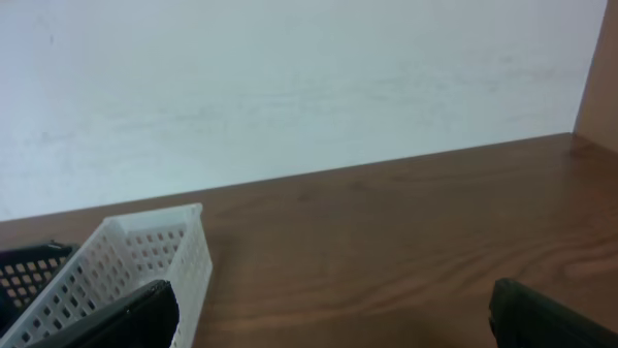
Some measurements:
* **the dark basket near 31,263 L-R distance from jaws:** left by 13.3 in
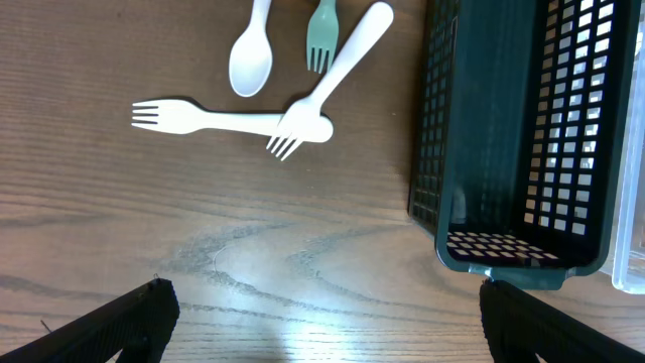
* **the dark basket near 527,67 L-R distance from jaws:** right by 7.4 in
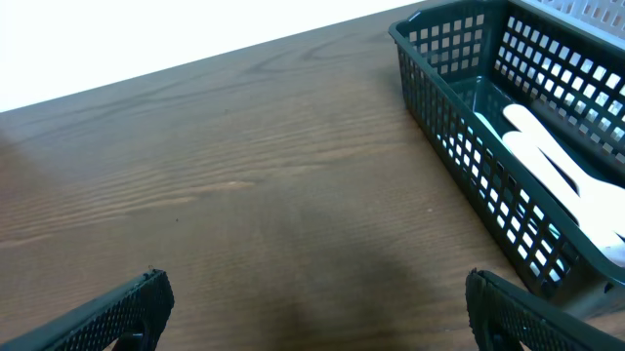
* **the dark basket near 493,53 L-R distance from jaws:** right by 7.7 in
